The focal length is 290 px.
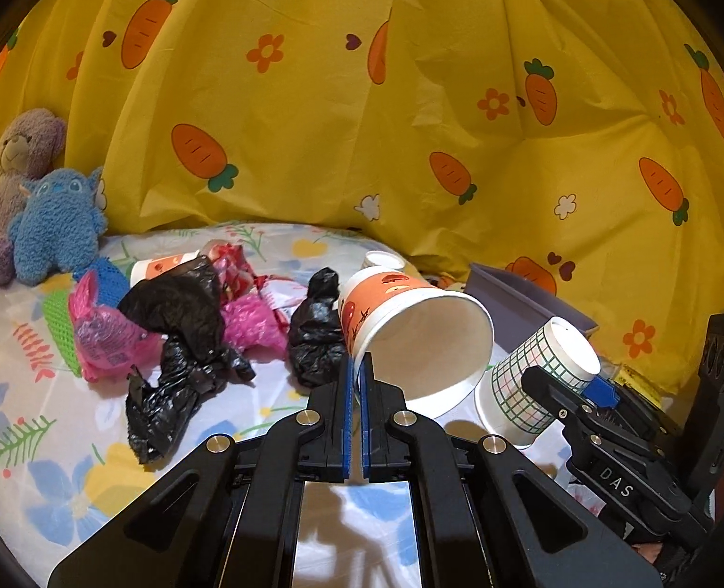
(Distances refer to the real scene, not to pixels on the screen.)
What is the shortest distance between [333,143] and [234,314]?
0.35m

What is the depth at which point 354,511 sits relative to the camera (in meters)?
0.16

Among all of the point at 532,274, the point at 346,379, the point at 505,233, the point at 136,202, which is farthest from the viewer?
the point at 505,233

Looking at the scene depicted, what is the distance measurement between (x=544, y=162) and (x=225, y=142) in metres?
0.73

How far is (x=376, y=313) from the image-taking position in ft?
0.38

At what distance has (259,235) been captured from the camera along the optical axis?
19.00 inches

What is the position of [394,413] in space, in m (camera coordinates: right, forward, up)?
(0.010, 0.080, -0.035)

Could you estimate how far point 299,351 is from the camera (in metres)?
0.23

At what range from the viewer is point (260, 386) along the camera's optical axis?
235 millimetres

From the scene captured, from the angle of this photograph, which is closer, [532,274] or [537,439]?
[537,439]

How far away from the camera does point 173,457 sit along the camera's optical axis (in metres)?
0.15

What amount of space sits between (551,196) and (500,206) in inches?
5.92

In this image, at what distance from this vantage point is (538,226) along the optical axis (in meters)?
0.59

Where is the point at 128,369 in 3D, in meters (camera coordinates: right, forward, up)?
(-0.202, 0.182, -0.066)

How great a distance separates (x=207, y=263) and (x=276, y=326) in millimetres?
89

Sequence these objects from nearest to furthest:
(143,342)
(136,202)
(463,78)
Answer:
(143,342) < (136,202) < (463,78)

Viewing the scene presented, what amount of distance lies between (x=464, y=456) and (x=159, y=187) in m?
0.55

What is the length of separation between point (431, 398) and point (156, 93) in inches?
19.45

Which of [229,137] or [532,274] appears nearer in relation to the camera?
[229,137]

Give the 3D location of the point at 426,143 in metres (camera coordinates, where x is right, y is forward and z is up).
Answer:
(0.149, 0.581, 0.343)

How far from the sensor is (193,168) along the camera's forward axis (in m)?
0.43

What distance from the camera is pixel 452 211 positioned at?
69.1 centimetres

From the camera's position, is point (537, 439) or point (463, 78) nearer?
point (537, 439)
